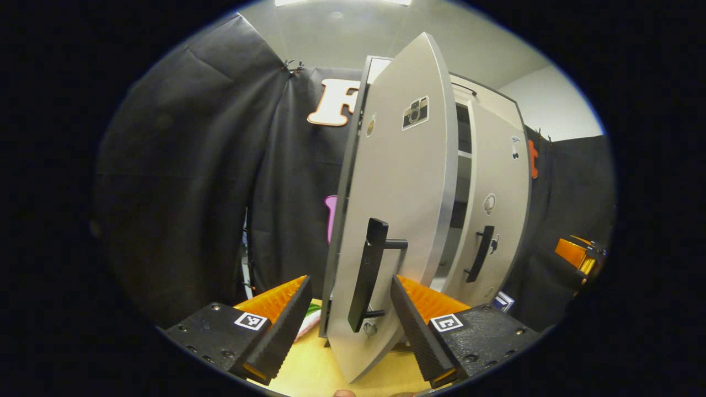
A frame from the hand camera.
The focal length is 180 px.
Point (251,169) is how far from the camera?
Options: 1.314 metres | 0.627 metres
0.627 metres

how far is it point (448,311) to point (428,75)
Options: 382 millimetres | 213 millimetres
213 millimetres

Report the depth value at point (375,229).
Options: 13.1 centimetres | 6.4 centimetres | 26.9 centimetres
13.1 centimetres

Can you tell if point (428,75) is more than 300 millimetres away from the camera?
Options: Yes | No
No

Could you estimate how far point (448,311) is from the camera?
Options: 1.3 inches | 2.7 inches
2.7 inches

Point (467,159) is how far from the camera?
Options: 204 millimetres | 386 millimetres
386 millimetres

